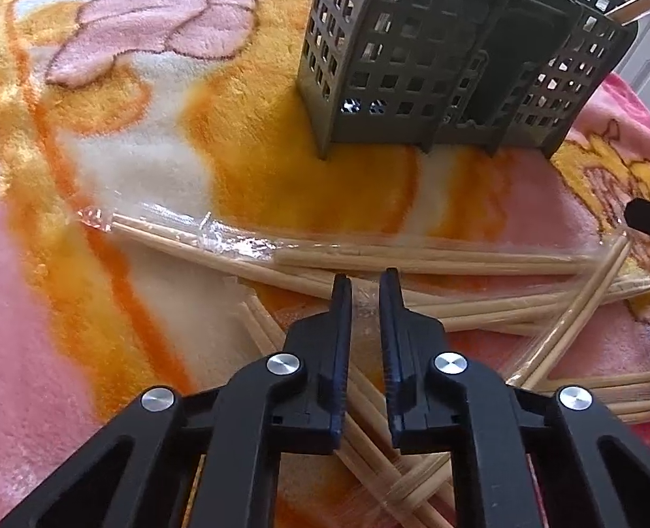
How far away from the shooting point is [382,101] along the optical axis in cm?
17.4

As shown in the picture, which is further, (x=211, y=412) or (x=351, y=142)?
(x=351, y=142)

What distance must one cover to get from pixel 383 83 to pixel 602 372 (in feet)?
0.57

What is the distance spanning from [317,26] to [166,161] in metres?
0.10

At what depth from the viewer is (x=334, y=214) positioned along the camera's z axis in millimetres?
171

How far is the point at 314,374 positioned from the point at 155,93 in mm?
170

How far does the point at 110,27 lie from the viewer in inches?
8.09

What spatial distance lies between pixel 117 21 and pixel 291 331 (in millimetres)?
247

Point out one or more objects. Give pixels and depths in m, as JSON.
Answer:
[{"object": "dark caddy", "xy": [425, 64], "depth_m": 0.158}]

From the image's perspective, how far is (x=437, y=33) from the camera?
0.473ft

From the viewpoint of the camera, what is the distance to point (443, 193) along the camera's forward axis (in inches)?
7.63

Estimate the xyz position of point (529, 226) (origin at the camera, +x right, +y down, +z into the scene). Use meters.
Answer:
(0.110, -0.017, 0.198)

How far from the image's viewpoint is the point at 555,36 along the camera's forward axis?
6.06 inches

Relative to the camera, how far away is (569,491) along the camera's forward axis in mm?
52

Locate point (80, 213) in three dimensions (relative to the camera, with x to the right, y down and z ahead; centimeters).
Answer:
(-9.9, -1.6, 14.0)

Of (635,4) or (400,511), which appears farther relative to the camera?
(635,4)

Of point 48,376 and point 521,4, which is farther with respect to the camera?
point 521,4

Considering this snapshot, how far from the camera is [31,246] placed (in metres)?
0.13
